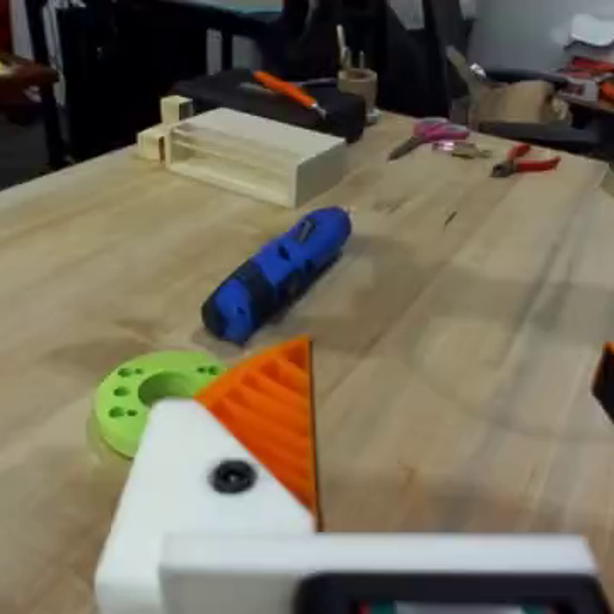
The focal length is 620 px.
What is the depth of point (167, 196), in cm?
68.3
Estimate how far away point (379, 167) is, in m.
0.802
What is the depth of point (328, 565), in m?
0.091
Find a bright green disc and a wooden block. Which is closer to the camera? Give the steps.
Bright green disc: at (157, 376), depth ≈ 40.2 cm
Wooden block: at (272, 161), depth ≈ 67.1 cm
Compare the depths: 40.2 < 67.1
Closer: bright green disc
